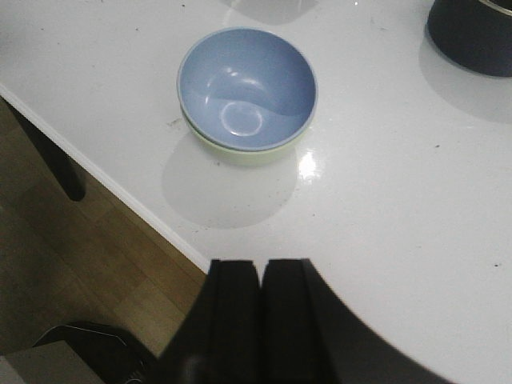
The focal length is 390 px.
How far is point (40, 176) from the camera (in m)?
1.248
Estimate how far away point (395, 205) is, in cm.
40.1
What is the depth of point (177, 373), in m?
0.072
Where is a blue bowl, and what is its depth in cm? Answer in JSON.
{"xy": [248, 84], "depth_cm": 43.2}
